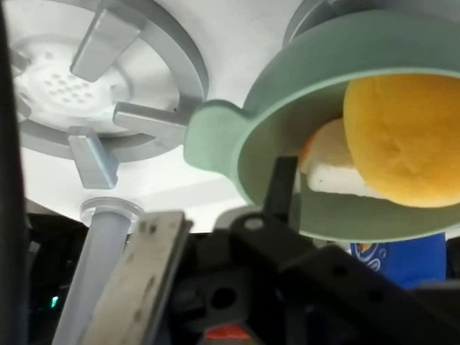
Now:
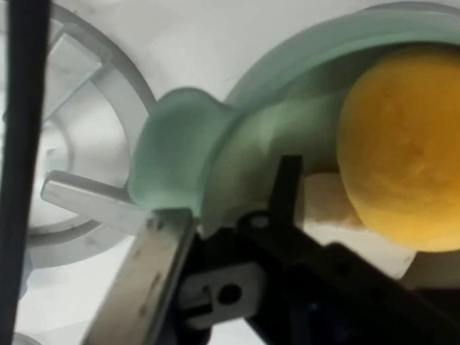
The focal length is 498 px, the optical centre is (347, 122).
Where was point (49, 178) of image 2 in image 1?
[117, 109]
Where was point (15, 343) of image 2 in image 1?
[118, 206]
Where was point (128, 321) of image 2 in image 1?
on the gripper
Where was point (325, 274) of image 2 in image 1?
on the gripper
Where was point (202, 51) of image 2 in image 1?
out of view
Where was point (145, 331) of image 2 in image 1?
on the gripper
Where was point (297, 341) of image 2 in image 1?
on the gripper
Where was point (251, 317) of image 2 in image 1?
on the gripper
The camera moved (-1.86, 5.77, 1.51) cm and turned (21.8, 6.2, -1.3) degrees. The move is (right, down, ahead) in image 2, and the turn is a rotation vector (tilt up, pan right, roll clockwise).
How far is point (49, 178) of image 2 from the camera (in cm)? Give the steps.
Match in image 1: (117, 109)
Lens distortion: small
Without the rotation = (117, 109) rotated by (-21.8, -6.2, 1.3) degrees = (27, 305)
Parallax in y = 305 - 178 = 127 px
Pixels from centre = 305 - 122 = 183 px
Depth = (focal length × move down - pixels from centre × move ahead) / parallax = (498 × 5.77 - 183 × 1.51) / 127 = (2873.46 - 276.33) / 127 = 2597.13 / 127 = 20.4 cm
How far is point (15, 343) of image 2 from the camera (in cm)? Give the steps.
Match in image 1: (118, 206)
Lens distortion: small
Without the rotation = (118, 206) rotated by (-21.8, -6.2, 1.3) degrees = (0, 432)
Parallax in y = 432 - 343 = 89 px
Pixels from centre = 432 - 122 = 310 px
Depth = (focal length × move down - pixels from centre × move ahead) / parallax = (498 × 5.77 - 310 × 1.51) / 89 = (2873.46 - 468.1) / 89 = 2405.36 / 89 = 27.0 cm
